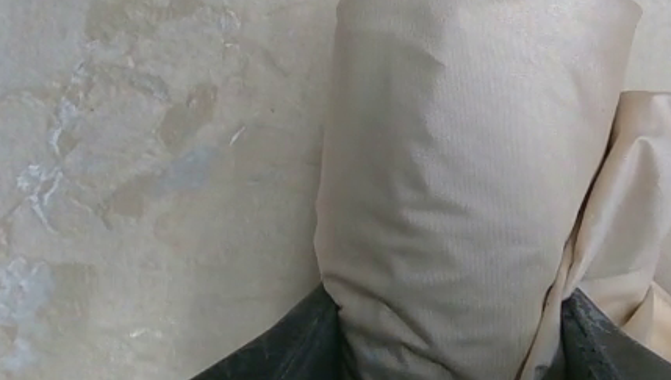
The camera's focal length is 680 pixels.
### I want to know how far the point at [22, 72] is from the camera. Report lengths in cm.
16.9 cm

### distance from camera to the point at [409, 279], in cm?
11.2 cm

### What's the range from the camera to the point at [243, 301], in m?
0.191 m

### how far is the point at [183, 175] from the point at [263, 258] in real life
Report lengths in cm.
3.0 cm

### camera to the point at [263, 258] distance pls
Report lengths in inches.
7.5 in

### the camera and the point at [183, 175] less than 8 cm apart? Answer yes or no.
no

